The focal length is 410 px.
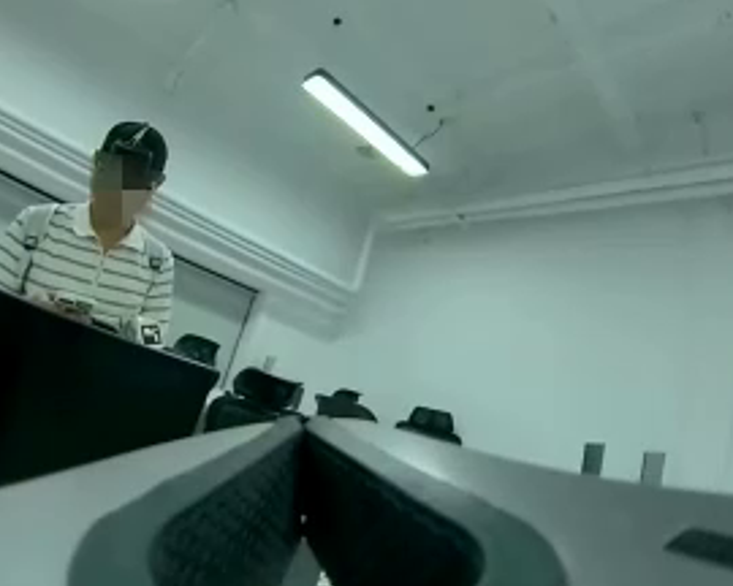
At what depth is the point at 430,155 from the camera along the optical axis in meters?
3.70

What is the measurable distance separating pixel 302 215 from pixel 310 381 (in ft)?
5.65

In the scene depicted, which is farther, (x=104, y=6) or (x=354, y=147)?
(x=354, y=147)

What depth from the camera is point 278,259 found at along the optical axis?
344.1 centimetres

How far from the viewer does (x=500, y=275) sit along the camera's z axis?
3.45m

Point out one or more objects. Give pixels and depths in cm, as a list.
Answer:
- seated person (99,245): 89.5 cm

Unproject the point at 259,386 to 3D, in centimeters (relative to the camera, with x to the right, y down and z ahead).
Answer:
(-48.4, 44.4, 186.6)

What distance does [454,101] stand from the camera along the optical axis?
9.724 ft

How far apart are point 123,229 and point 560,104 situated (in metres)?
3.00

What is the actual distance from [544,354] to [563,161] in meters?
1.57

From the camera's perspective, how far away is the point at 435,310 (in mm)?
3760

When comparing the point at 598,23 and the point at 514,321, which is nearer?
the point at 598,23

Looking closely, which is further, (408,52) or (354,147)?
(354,147)

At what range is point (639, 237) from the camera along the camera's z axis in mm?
2783

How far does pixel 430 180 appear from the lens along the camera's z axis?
13.122ft

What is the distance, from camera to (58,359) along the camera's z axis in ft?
0.72

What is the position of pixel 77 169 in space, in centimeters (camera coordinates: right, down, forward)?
(-209.1, -84.5, 242.1)

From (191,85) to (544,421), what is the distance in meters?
3.84
